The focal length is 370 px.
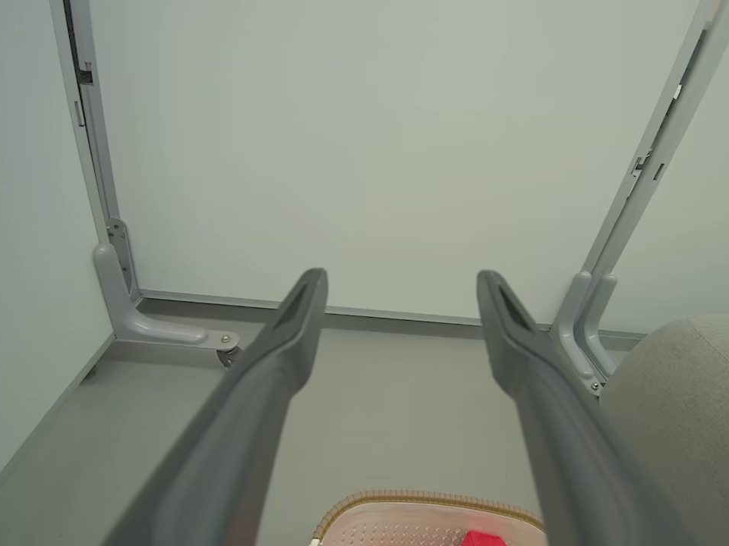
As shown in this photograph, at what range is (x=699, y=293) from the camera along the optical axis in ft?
2.747

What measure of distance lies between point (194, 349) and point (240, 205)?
0.971 feet

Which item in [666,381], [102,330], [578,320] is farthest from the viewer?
[578,320]

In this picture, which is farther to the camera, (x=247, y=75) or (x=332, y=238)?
(x=332, y=238)

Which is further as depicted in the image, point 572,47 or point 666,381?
point 572,47

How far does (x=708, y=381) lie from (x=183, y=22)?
887 mm

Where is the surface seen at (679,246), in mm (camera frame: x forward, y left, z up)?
(767, -705, 58)

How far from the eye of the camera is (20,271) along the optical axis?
1.495 feet

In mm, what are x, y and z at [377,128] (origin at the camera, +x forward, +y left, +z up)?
(631, -22, 249)

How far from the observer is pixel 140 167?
0.657 metres

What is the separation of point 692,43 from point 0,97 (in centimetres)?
99.0

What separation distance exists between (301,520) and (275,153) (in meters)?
0.577

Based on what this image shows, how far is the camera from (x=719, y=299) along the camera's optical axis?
848 millimetres

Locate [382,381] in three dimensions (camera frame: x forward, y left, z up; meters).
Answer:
(0.766, -0.038, -0.223)

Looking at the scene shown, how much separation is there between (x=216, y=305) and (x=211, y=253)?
5.99 inches

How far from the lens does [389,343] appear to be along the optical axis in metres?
0.863

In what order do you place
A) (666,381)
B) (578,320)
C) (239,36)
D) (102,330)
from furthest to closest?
1. (578,320)
2. (102,330)
3. (239,36)
4. (666,381)

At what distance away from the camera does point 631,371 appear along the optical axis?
0.563 meters

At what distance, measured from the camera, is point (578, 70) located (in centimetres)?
58.5

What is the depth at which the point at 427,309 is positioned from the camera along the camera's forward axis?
84.0cm

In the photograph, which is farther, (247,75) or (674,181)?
(674,181)

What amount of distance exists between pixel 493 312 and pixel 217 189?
68.1cm

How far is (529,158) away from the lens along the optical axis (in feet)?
2.178
